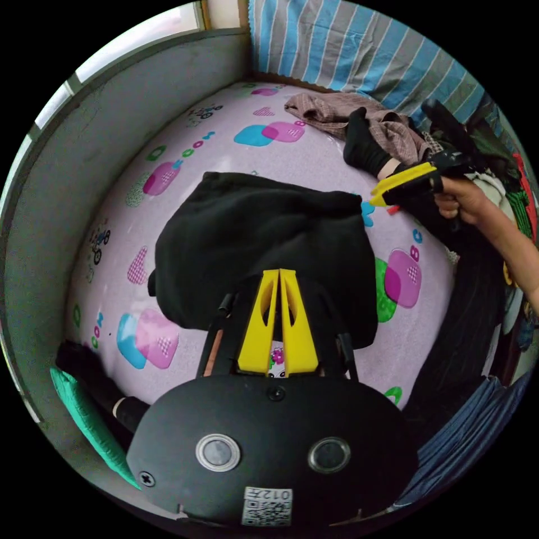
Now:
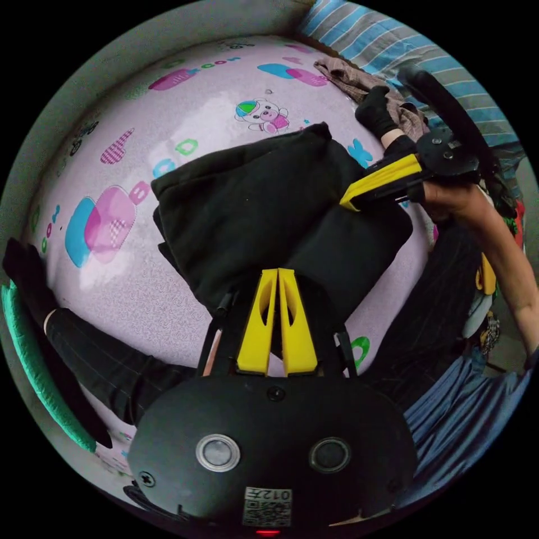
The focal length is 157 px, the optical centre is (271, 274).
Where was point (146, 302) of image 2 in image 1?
hidden
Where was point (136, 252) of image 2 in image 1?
[187, 362]
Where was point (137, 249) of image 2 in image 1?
[187, 360]
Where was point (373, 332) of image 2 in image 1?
[403, 380]
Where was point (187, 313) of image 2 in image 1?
hidden
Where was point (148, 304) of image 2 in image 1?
hidden
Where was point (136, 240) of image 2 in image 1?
[184, 353]
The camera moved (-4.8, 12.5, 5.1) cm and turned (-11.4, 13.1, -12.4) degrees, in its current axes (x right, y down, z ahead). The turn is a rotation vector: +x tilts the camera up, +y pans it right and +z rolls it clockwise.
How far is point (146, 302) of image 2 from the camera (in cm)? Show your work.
Same point in image 1: hidden, so can't triangulate
Depth by eye ~ 22.1 cm
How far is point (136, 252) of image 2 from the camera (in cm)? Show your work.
Same point in image 1: (187, 362)
Lens distortion: too large to triangulate
Depth by eye ~ 21.1 cm
